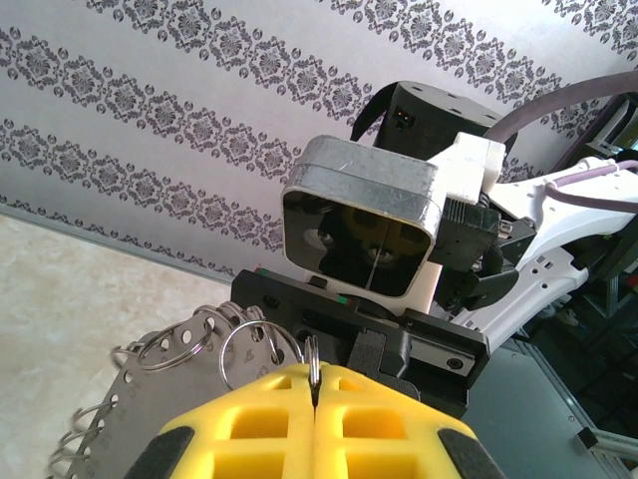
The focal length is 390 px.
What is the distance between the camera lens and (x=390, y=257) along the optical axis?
0.397 feet

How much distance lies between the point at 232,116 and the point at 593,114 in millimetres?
598

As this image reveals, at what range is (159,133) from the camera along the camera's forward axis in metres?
0.61

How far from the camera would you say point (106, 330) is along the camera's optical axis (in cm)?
48.5

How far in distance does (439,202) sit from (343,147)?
31mm

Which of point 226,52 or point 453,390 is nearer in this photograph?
point 453,390

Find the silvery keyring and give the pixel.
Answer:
(315,357)

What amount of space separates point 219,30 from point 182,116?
0.14m

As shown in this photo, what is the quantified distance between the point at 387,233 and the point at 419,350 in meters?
0.07

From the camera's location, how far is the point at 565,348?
301.7 cm

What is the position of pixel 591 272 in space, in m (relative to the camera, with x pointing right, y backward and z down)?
(0.287, -0.399, 0.031)

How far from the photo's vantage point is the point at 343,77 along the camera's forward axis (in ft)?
1.92

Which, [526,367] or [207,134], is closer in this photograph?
[207,134]

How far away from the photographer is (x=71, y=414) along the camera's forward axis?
1.277 ft

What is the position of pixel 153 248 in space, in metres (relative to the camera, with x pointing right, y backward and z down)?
(-0.292, -0.716, 0.011)

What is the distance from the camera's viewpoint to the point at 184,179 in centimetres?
65.1

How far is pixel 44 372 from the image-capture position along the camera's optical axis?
1.349 ft

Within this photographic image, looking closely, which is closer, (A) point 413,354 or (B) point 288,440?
(B) point 288,440
